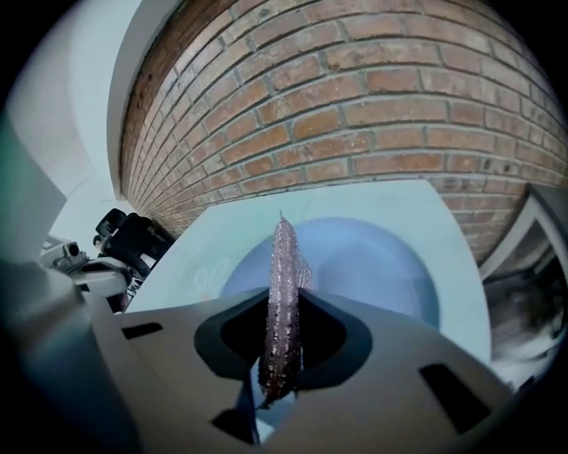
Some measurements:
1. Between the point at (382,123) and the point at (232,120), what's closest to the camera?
The point at (382,123).
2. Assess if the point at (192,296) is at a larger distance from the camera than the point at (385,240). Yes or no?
Yes.
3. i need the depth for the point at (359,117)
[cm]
About 20.8 centimeters.
